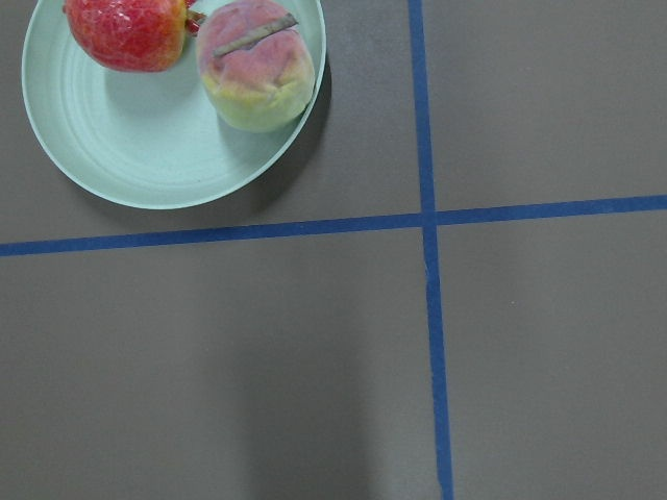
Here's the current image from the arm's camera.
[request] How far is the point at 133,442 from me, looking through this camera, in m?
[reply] 0.359 m from the camera.
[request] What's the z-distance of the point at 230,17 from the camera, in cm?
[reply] Depth: 30.3 cm.
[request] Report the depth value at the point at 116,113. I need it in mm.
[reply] Roughly 373 mm.
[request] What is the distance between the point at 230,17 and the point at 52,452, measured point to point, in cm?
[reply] About 34.2 cm apart.
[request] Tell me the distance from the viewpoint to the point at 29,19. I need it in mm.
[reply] About 396 mm.
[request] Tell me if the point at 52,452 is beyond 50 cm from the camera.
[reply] No
